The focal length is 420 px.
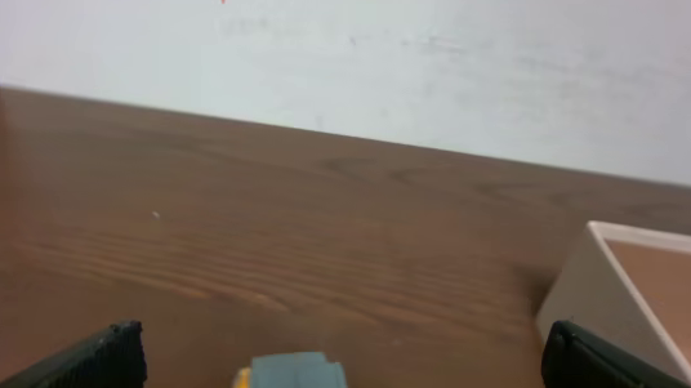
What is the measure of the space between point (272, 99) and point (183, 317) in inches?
14.53

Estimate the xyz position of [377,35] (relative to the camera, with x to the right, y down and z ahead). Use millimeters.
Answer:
(40, -203, 538)

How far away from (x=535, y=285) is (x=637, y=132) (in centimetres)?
34.2

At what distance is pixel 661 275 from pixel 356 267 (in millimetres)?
229

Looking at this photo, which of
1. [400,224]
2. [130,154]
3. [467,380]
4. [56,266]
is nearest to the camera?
[467,380]

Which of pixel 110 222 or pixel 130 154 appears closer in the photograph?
pixel 110 222

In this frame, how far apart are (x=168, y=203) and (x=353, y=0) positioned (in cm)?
32.9

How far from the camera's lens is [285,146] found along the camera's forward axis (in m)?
0.56

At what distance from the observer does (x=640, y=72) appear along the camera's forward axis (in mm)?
537

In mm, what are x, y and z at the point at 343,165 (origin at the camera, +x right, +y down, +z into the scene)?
(-3, -36, 536)

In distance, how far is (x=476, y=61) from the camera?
545 millimetres

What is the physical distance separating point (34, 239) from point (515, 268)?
0.43m

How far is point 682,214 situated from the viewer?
0.55 meters

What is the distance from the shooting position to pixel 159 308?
0.30 metres

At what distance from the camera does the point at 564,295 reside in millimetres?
302

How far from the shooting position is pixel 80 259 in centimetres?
33.6

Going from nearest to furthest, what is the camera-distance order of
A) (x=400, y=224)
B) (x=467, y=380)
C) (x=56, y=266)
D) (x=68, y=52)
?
1. (x=467, y=380)
2. (x=56, y=266)
3. (x=400, y=224)
4. (x=68, y=52)

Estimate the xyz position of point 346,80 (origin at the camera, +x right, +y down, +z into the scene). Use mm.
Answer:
(0, -155, 572)

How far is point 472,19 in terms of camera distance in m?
0.52

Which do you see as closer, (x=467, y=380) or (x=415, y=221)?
(x=467, y=380)

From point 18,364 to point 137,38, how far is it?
1.487 ft

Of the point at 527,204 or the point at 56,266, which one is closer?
the point at 56,266

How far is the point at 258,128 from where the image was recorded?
1.970ft
